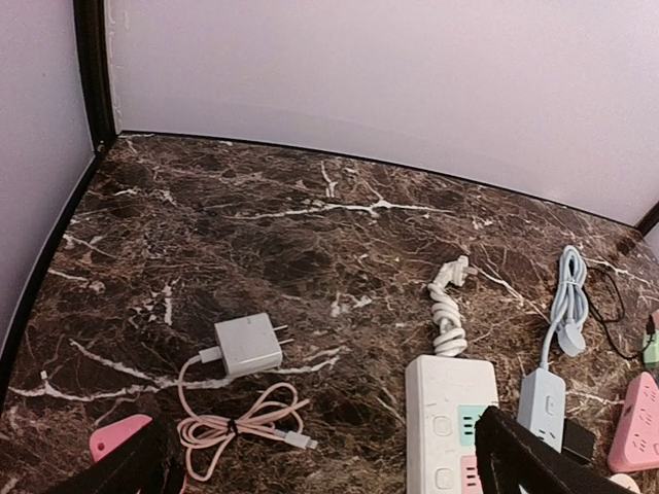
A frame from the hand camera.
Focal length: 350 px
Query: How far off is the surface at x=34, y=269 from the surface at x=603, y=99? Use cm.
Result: 82.0 cm
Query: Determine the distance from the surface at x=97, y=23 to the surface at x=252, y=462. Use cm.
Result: 48.0 cm
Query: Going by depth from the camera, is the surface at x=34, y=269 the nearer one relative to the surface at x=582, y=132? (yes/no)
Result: yes
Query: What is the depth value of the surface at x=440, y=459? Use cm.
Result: 21.6 cm
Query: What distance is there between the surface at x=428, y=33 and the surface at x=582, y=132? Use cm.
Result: 34.0 cm
